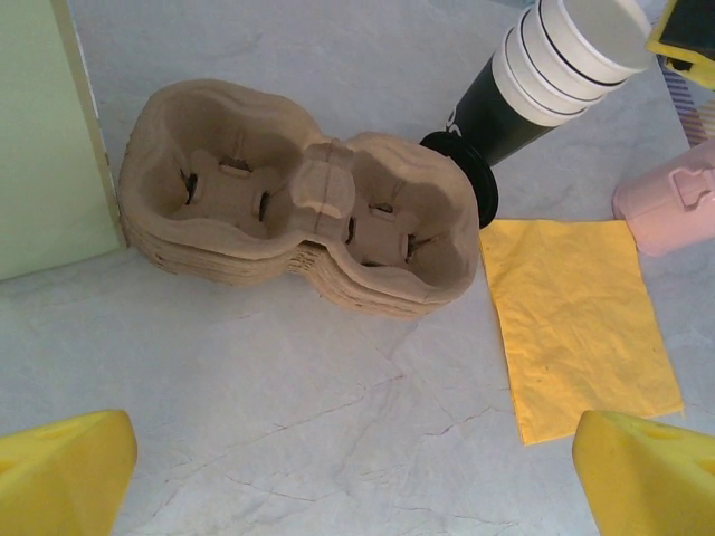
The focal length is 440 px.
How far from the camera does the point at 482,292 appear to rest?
15.22 inches

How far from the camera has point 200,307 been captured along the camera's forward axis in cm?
29.9

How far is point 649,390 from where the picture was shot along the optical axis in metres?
0.418

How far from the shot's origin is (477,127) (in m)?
0.375

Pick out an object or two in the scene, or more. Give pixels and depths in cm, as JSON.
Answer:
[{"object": "pink container", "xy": [670, 194], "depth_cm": 42.7}]

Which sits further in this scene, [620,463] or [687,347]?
[687,347]

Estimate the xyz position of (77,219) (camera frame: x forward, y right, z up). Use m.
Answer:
(0.226, -0.142, 0.026)

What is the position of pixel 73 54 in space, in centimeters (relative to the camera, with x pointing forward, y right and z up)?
(13.5, -8.7, 6.7)

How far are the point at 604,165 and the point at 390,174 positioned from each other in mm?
349

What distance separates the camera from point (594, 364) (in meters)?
0.404

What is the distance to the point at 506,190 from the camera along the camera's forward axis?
435 millimetres

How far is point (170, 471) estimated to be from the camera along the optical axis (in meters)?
0.264

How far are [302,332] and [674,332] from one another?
0.404 m

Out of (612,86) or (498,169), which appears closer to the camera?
(612,86)

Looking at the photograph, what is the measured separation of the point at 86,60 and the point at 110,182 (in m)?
0.181

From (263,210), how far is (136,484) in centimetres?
18.0

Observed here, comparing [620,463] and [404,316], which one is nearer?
[620,463]

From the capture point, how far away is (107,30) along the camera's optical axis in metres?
0.337
